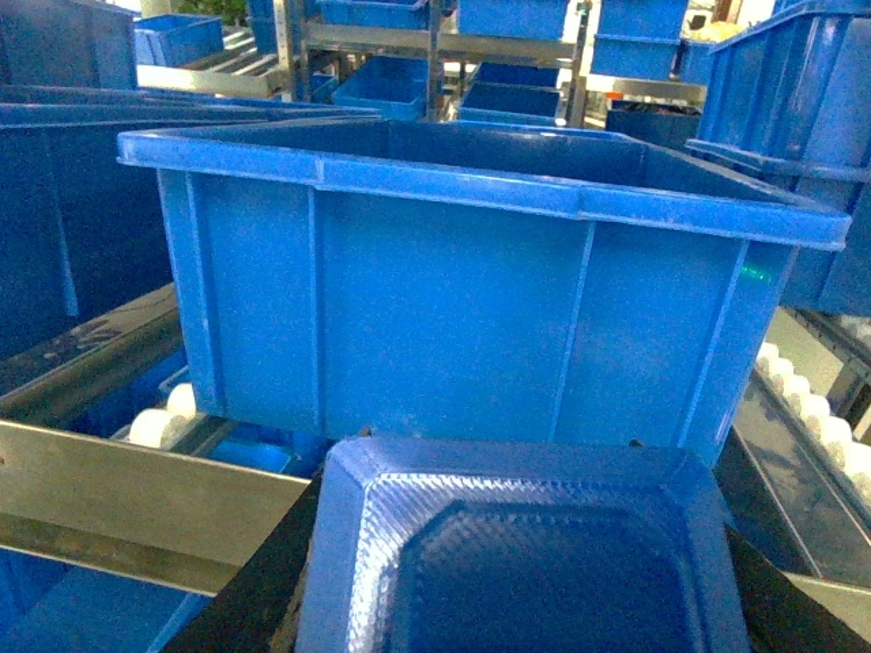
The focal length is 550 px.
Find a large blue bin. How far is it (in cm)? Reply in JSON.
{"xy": [460, 279], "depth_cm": 26.8}
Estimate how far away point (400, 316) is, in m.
0.283
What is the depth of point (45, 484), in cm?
29.2
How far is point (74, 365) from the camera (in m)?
0.367
